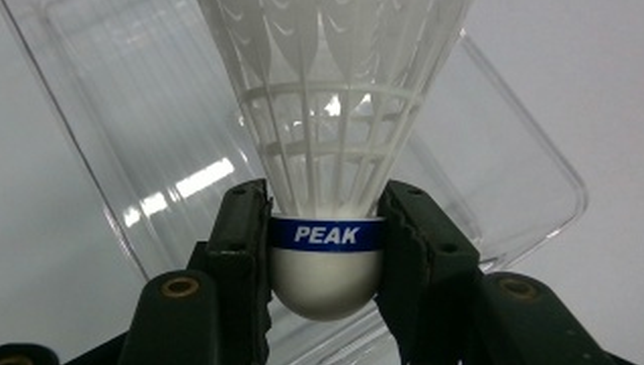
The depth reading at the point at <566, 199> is 259 mm.
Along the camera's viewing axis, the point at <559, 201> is 257 mm out.
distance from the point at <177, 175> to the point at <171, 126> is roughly 29 mm
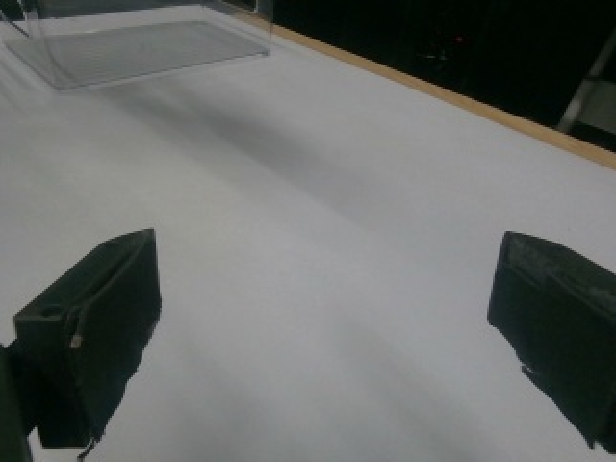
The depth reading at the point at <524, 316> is 85 mm.
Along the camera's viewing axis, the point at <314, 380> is 180 mm out.
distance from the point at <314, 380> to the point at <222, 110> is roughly 265 mm
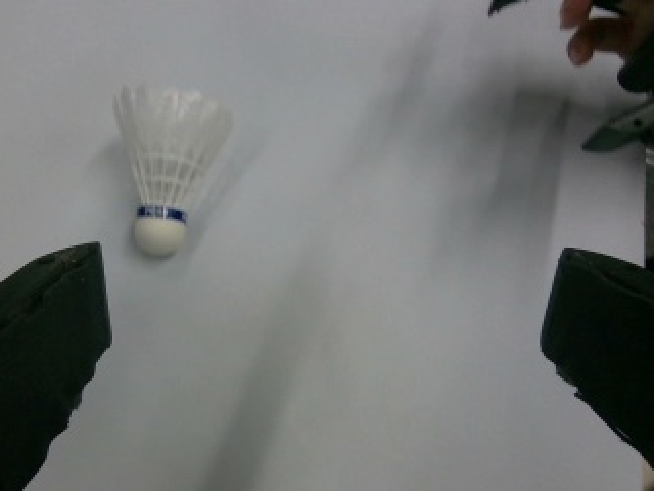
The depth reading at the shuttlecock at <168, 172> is 216 mm.
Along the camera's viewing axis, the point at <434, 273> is 258 mm out.
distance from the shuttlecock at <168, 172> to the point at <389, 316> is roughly 137 mm
